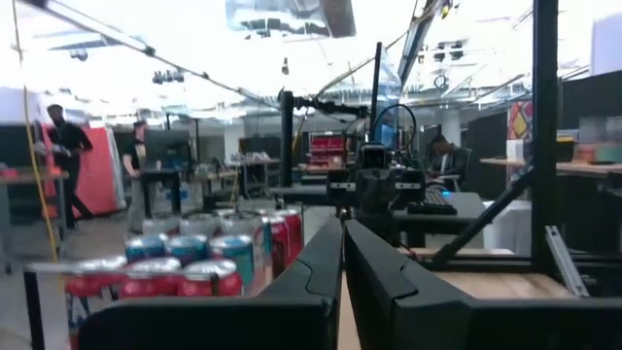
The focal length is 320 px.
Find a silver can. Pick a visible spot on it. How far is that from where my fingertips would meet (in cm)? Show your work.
Where the fingertips would meet: pixel (343, 233), depth ≈ 11.0 cm
Silver can: pixel (199, 224), depth ≈ 42.9 cm
Forward = object depth - fingertip depth = 42.9 - 11.0 = 31.9 cm
Right of the fingertips ≈ -16.6 cm
Down from the fingertips ≈ 4.4 cm
Total distance = sqrt(forward^2 + right^2 + down^2) = sqrt(31.9^2 + (-16.6)^2 + 4.4^2) = 36.2 cm
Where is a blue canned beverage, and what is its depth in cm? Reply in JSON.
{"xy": [146, 247], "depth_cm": 38.3}
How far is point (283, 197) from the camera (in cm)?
125.4
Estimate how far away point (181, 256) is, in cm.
37.6
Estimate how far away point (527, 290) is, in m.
0.614
